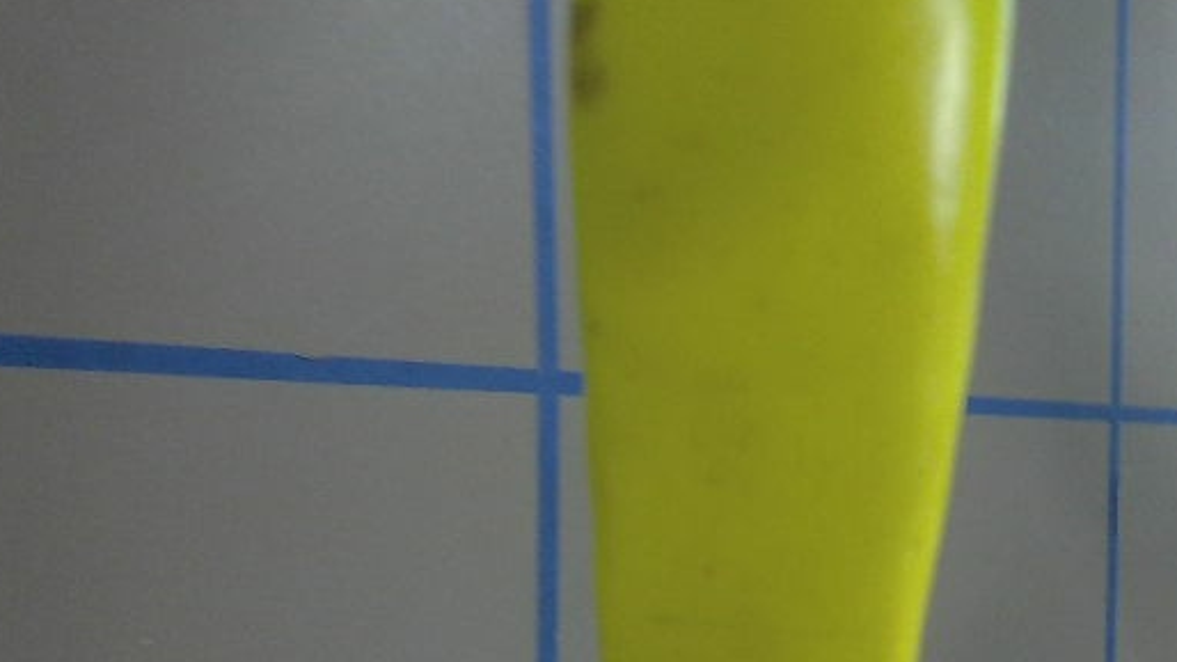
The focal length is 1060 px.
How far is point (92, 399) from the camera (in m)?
0.342
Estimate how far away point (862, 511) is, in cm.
12.5
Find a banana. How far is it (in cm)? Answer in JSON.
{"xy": [786, 72], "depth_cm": 10.4}
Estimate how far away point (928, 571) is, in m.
0.138
